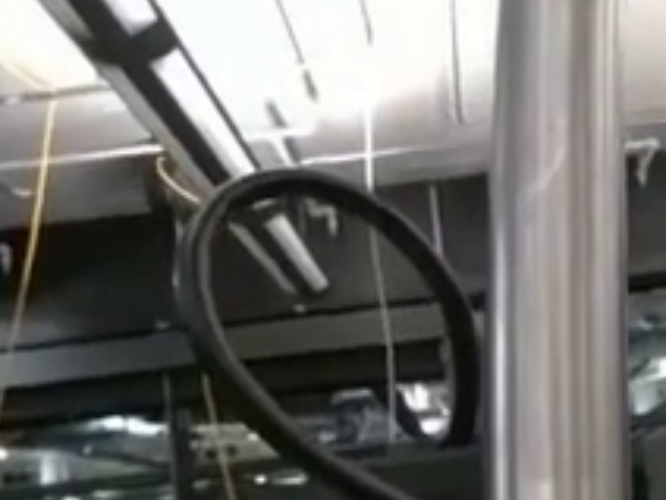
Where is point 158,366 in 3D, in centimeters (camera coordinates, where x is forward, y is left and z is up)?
(500.7, 81.2, -56.7)

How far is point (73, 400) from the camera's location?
4978 mm

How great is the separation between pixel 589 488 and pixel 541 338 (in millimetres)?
15

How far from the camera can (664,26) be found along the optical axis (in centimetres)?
390.4

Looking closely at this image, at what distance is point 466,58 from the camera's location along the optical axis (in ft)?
13.047

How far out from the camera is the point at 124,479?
15.665 feet

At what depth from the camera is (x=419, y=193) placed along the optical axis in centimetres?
507.6

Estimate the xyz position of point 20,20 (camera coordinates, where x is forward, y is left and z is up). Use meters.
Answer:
(3.741, 1.029, 0.757)

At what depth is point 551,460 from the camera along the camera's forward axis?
0.088 metres

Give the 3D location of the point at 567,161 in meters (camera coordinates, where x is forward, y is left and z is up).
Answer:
(0.100, -0.023, 0.009)

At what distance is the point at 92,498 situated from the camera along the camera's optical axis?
187.05 inches

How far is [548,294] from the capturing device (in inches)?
3.74

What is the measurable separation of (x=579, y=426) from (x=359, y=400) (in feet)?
15.920

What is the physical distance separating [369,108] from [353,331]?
1.215 meters

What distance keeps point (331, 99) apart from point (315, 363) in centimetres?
141.5

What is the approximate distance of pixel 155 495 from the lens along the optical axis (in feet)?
15.509
